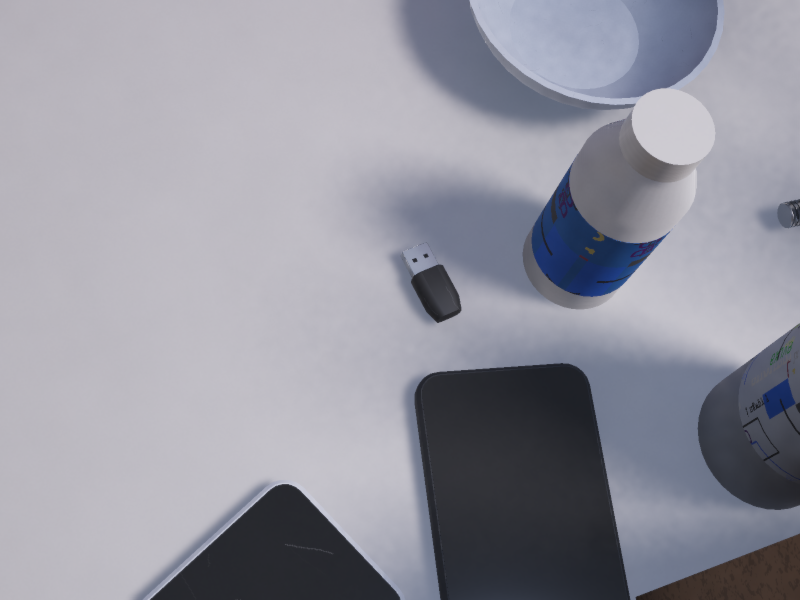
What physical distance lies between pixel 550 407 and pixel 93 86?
0.776ft

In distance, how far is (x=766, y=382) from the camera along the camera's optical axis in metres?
0.427

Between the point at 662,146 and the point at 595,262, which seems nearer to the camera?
the point at 662,146

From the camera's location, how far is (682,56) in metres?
0.530

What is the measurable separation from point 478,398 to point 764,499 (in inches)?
4.79

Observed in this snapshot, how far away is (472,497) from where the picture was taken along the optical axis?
0.451 m

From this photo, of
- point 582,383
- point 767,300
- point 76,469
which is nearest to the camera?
point 76,469

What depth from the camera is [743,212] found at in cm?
52.9

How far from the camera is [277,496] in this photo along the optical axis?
439 mm

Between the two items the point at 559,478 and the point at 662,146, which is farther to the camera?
the point at 559,478

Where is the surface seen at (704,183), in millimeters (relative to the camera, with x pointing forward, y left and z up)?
(531, -139, 53)

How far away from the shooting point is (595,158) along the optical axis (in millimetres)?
421

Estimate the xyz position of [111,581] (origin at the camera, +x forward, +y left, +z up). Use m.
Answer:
(0.426, 0.106, -0.103)

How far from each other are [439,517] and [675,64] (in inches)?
9.26

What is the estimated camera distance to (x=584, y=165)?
426 millimetres

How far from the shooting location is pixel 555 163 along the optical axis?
20.56 inches

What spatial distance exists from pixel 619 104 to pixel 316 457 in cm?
19.6
